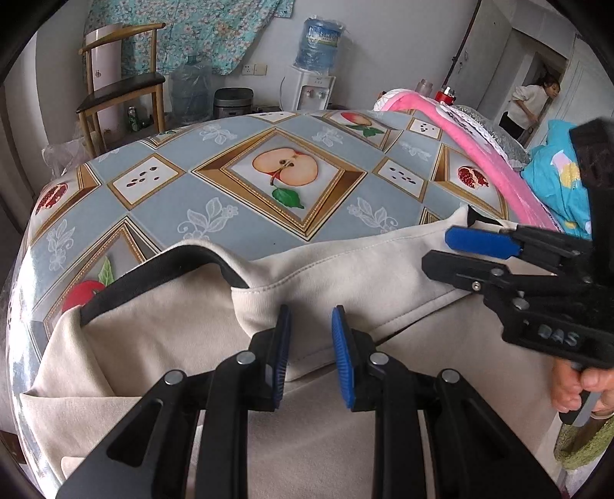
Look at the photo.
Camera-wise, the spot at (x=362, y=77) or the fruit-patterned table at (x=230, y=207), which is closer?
fruit-patterned table at (x=230, y=207)

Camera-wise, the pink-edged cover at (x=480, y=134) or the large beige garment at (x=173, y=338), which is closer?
large beige garment

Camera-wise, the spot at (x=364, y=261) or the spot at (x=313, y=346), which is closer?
spot at (x=313, y=346)

